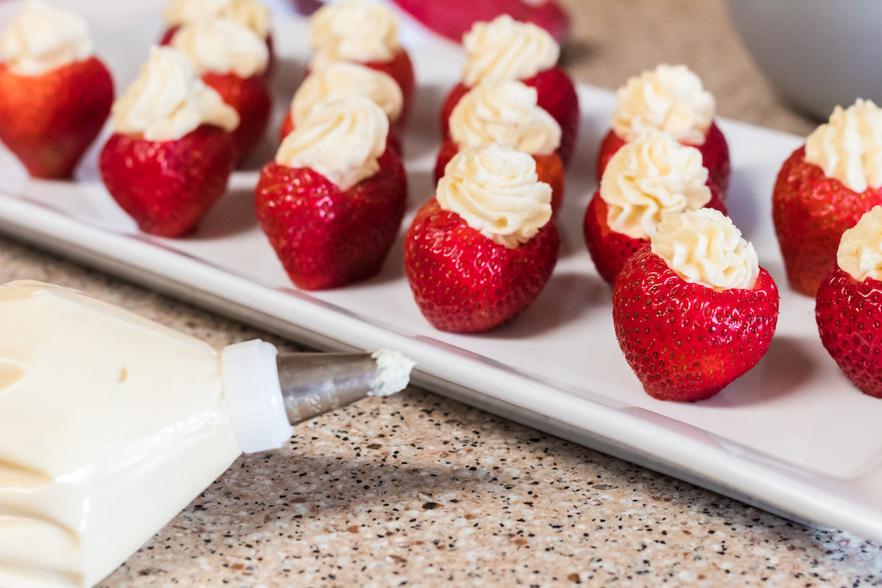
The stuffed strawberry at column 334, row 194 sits 17.3 inches from the camera.
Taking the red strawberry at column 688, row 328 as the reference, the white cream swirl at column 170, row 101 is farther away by 3.3 inches.
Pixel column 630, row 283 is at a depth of 15.4 inches.
